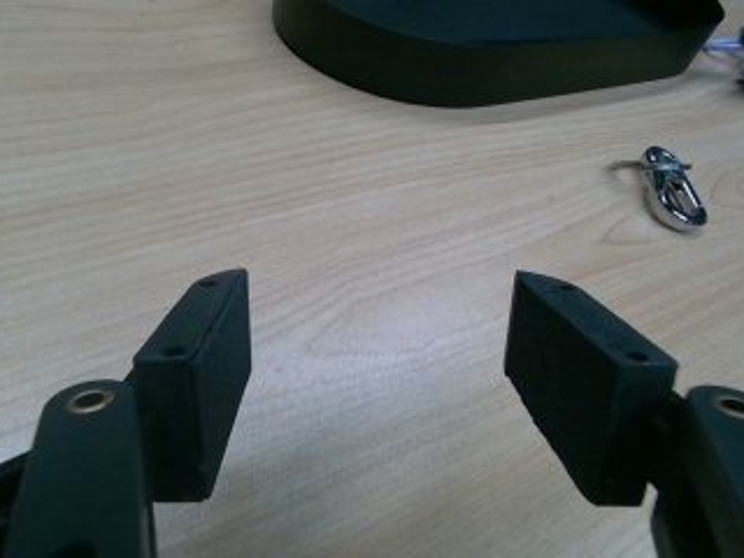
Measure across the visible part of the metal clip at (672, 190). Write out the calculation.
Physical size ≈ 3.7 cm
Opposite edges: (644, 159), (701, 223)
Size in the image = √((701 - 644)² + (223 - 159)²) = 86 px
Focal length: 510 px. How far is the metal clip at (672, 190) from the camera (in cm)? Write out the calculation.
Distance = focal length × physical size / size in the image = 510 × 3.7 / 86 = 21.9 cm
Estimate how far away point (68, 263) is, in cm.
14.8
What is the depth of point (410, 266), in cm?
16.8
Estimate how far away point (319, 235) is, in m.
0.171
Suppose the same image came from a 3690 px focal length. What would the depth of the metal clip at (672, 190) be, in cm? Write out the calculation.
Distance = focal length × physical size / size in the image = 3690 × 3.7 / 86 = 158.8 cm
